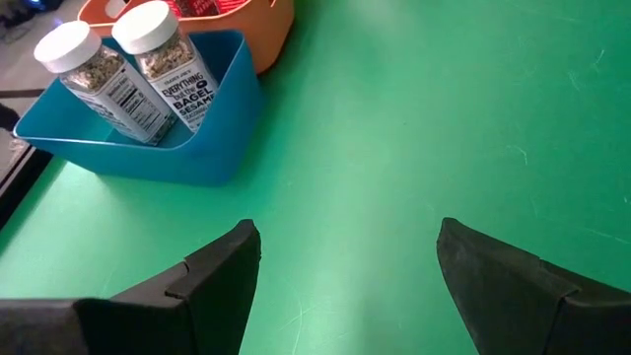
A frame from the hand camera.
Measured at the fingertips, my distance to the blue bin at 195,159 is 0.162 m.
